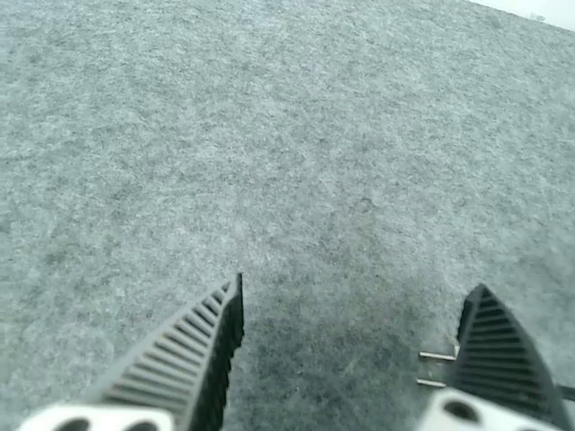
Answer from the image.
**Can you tell how far the fuzzy grey worktop @ (269, 135) is from the camera, in centimetres? Reply in plain English.**
From the look of it, the fuzzy grey worktop @ (269, 135) is 19.5cm from the camera.

**Quick one: depth of the surface at (420, 341), in centimetres? Reply in plain English.**
The range from the camera to the surface at (420, 341) is 17.1cm.

**How far is it from the surface at (273, 48) over to the fuzzy grey worktop @ (269, 135), in centimetres? Reply in plain English.**
Between the surface at (273, 48) and the fuzzy grey worktop @ (269, 135), the distance is 5.5cm.

**Tell me the distance from the viewpoint to the surface at (375, 412). (Unit: centimetres) Reply in plain English.**
From the lens, the surface at (375, 412) is about 15.8cm away.

**Need depth of the surface at (273, 48) from the camera. (Unit: centimetres) Reply in plain English.**
Relative to the camera, the surface at (273, 48) sits at a depth of 21.7cm.

